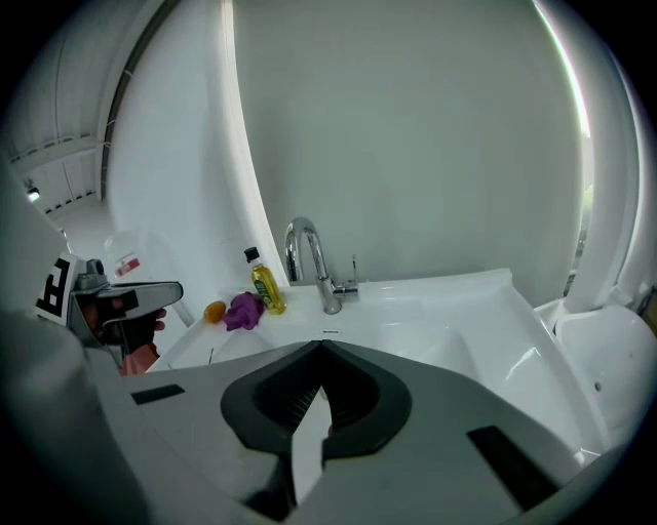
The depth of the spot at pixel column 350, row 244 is 52.0 centimetres.
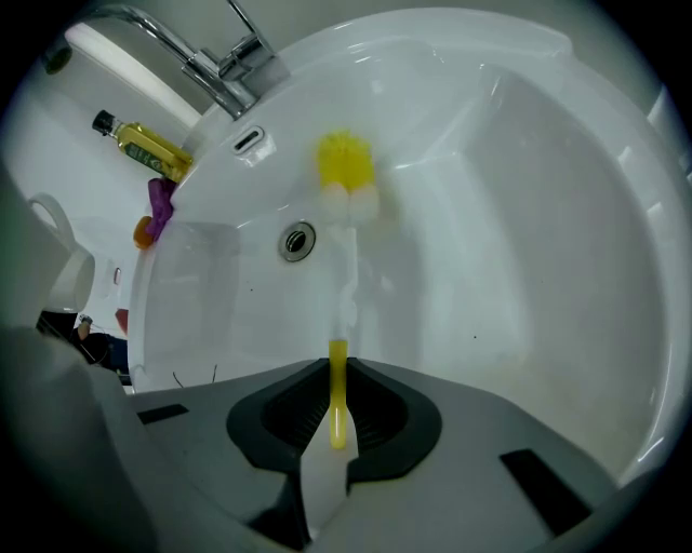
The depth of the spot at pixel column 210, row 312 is 25.6 centimetres.
